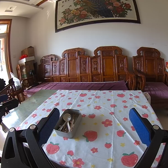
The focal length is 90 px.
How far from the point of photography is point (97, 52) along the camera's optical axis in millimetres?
1521

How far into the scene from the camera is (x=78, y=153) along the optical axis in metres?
0.310

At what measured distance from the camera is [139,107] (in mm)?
554

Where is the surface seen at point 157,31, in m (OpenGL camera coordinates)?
(1.395, 1.066, -0.975)

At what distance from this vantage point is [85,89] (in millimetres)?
1287

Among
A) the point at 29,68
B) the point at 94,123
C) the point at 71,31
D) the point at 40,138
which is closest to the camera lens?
the point at 40,138

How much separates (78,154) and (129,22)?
6.266 ft

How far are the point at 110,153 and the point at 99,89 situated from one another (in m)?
0.989

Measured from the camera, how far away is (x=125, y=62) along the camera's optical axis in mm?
1365

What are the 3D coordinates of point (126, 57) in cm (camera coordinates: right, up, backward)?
(75.5, 48.4, -134.6)

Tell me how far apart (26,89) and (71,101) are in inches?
54.27

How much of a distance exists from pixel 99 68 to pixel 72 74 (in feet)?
1.853

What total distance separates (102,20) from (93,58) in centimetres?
78.6

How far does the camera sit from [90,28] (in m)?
1.433

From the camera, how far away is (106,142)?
1.153 ft

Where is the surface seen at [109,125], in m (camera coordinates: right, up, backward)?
(0.147, -0.254, -0.459)

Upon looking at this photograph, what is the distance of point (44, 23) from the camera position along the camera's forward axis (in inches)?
65.41

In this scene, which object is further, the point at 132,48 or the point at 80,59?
the point at 80,59

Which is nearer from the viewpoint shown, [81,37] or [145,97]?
[145,97]

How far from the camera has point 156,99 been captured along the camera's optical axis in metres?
0.773

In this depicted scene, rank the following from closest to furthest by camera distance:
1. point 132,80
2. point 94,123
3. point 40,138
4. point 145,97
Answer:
point 40,138, point 94,123, point 145,97, point 132,80

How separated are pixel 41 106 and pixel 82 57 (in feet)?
3.960

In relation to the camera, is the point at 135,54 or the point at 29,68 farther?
the point at 29,68
